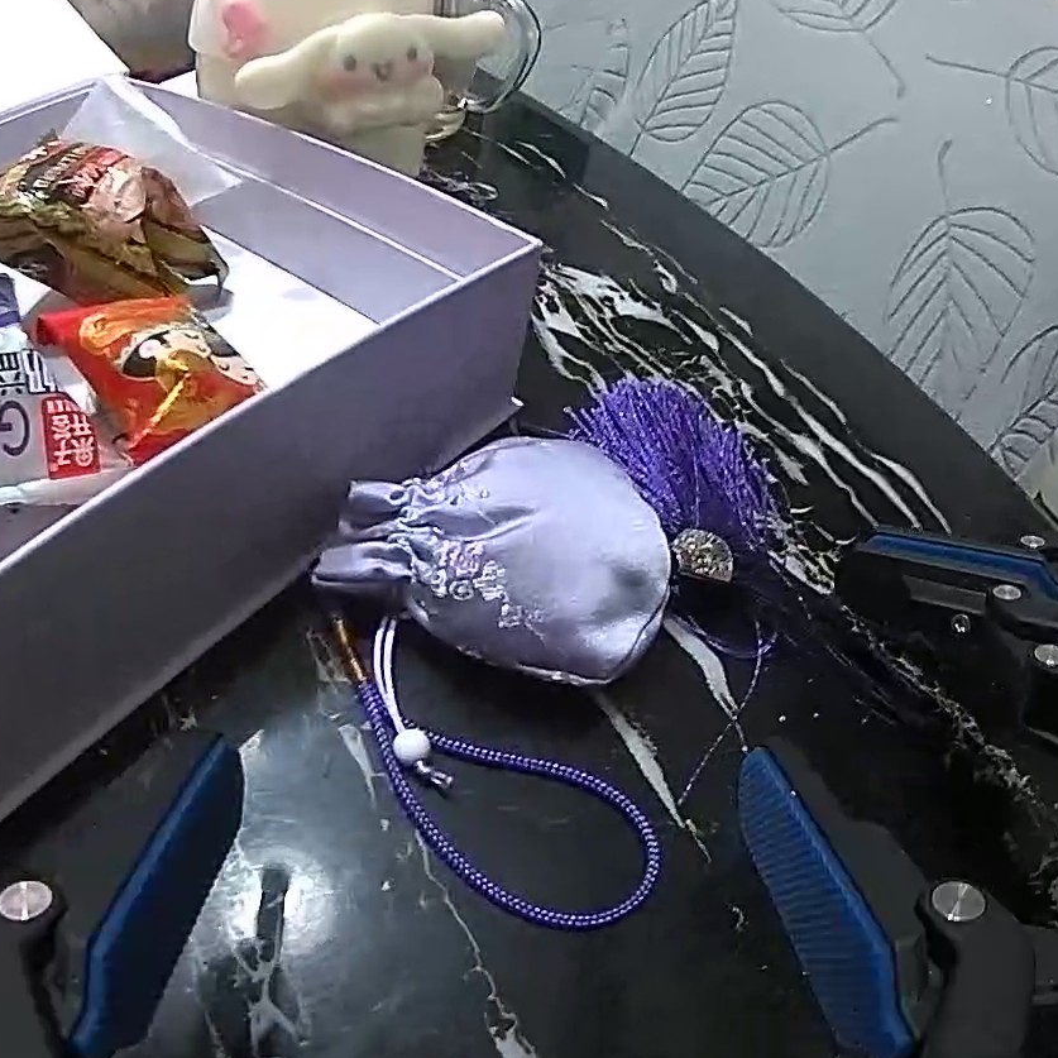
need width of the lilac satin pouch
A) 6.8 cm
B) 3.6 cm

A)

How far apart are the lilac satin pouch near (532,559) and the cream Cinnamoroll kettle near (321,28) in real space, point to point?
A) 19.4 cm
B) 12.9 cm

A)

